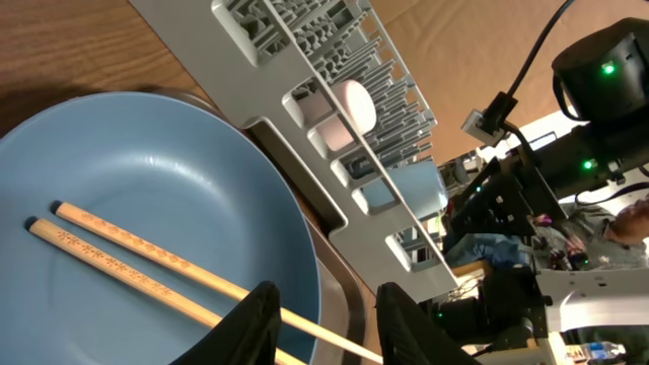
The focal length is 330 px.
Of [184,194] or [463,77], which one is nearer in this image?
[184,194]

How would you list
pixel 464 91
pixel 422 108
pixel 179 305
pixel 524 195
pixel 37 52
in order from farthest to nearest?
pixel 464 91 > pixel 422 108 > pixel 524 195 > pixel 37 52 > pixel 179 305

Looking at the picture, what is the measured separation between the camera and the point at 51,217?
167 mm

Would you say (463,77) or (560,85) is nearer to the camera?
(560,85)

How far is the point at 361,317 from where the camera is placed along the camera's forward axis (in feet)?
1.161

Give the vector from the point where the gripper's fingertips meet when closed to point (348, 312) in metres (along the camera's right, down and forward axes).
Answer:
(0.024, 0.106, 0.258)

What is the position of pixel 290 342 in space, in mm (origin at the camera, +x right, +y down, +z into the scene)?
(-25, 110, 226)

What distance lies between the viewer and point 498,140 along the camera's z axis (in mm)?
338

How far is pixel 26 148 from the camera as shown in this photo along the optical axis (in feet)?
0.463

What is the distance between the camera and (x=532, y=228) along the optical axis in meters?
0.315

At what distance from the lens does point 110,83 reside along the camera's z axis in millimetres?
234

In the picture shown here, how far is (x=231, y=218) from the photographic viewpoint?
26.3cm

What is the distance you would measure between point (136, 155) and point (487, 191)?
312 mm

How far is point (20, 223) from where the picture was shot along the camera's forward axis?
0.153 meters

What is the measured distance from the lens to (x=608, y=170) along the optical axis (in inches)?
11.75

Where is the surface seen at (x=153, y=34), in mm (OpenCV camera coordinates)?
(-153, -130, 288)

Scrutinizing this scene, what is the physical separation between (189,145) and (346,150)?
14.8cm

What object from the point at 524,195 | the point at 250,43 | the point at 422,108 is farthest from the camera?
the point at 422,108

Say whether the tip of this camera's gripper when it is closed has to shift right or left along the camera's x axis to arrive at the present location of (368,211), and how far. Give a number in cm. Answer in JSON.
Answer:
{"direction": "right", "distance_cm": 4.6}

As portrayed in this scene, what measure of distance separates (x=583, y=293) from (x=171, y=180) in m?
0.465

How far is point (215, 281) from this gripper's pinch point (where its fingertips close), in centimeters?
12.4

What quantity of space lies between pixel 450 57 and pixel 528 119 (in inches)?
9.97

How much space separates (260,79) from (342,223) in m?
0.175

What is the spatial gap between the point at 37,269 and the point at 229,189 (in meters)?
0.128

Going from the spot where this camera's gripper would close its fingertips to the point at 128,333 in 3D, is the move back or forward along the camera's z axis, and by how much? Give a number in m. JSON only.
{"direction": "forward", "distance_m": 0.082}

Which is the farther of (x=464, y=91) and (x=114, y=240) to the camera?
(x=464, y=91)

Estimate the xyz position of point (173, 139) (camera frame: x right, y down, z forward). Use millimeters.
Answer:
(-105, -30, 226)
